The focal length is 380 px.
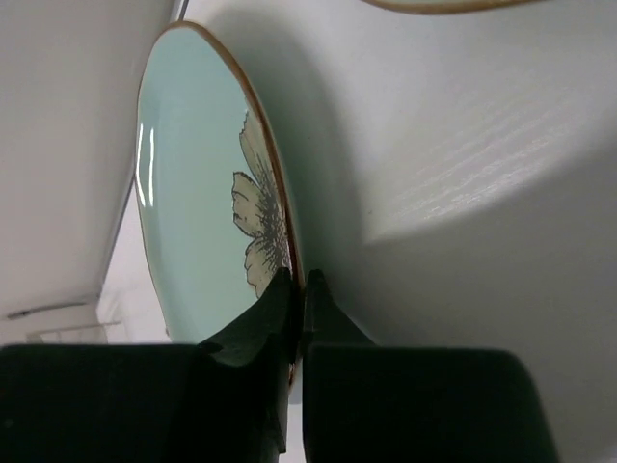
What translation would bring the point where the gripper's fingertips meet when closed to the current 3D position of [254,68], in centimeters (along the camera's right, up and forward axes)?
(-2.1, 8.8, 1.3)

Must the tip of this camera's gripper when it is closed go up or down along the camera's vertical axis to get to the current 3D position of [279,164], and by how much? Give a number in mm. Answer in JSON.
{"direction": "up", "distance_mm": 42}

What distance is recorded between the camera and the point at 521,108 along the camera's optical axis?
8.0 cm

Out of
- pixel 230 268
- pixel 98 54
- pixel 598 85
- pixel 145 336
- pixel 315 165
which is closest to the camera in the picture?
pixel 598 85

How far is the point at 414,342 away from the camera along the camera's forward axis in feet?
0.374

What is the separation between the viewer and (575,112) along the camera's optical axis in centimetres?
7.2

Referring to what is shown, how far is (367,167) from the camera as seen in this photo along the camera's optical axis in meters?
0.117

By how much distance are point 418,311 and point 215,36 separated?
0.149 meters

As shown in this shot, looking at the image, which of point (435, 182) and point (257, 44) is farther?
point (257, 44)

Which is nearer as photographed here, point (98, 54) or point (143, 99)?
point (143, 99)

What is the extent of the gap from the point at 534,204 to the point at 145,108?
23.7 cm

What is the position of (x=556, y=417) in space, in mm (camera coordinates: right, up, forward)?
(54, -42, 84)

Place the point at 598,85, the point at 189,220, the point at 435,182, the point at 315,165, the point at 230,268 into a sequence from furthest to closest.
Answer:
the point at 189,220
the point at 230,268
the point at 315,165
the point at 435,182
the point at 598,85

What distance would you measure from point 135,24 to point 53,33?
50mm

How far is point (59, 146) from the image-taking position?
0.347 m

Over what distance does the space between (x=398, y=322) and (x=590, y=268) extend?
5.6 cm

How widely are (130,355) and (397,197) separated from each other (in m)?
0.088

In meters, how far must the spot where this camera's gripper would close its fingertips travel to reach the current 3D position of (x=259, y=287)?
0.037

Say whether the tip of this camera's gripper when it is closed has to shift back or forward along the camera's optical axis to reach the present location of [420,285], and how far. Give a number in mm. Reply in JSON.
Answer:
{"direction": "back", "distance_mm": 41}

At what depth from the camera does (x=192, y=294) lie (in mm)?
249

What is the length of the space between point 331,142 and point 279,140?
1.35 inches

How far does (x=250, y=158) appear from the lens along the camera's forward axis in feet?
0.550

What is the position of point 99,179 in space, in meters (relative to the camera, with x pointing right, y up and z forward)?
(-0.247, 0.056, 0.427)

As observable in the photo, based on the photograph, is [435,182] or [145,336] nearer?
[435,182]

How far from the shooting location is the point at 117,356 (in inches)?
1.31

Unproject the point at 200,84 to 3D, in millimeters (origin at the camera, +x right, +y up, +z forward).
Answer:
(-60, 73, 192)

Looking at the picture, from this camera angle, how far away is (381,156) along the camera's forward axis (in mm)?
112
